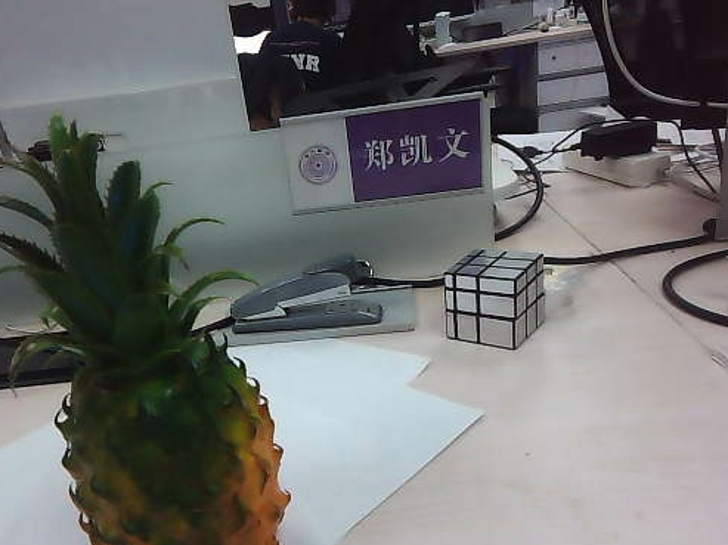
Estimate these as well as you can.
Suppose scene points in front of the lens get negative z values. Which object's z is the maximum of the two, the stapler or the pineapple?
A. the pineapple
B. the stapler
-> A
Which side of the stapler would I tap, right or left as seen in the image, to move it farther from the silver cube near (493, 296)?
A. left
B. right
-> B
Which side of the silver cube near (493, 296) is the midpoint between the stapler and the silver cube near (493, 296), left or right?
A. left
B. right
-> A
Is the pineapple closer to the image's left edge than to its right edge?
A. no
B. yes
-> B
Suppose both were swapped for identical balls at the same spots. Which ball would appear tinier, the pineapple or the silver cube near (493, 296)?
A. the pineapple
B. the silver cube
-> B
